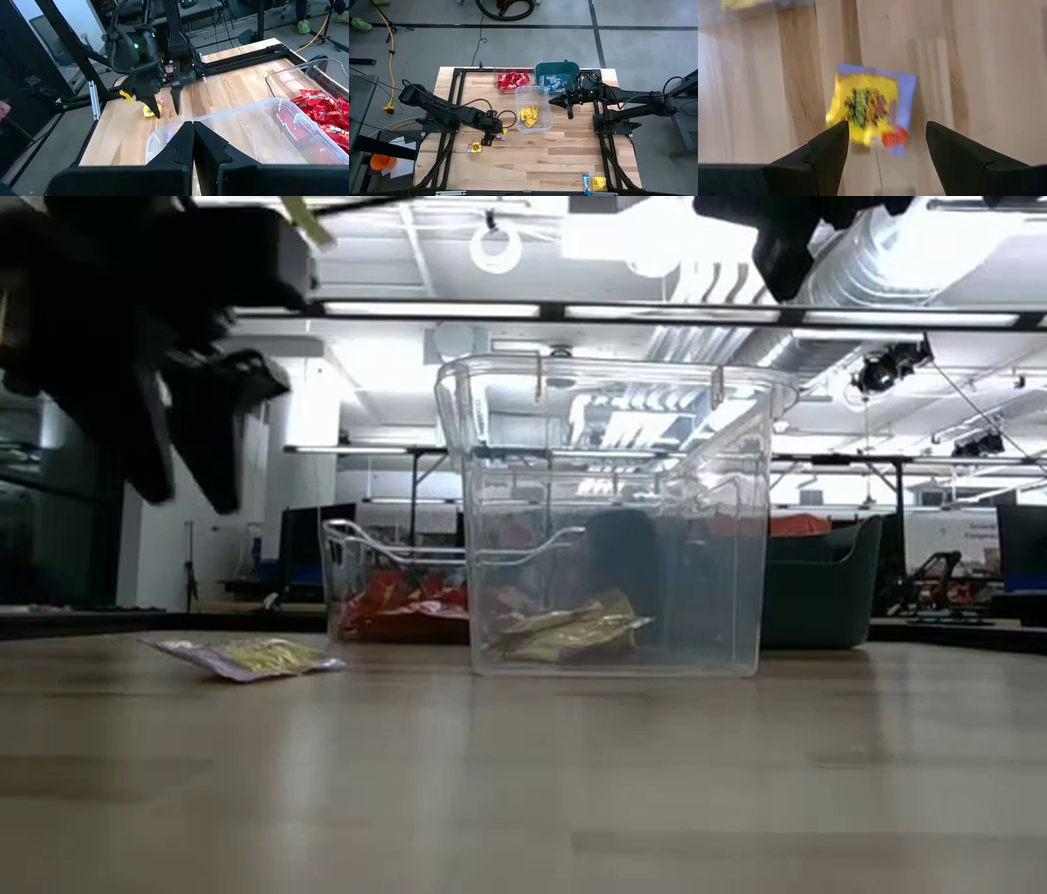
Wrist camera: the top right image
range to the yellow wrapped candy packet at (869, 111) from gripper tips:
7 centimeters
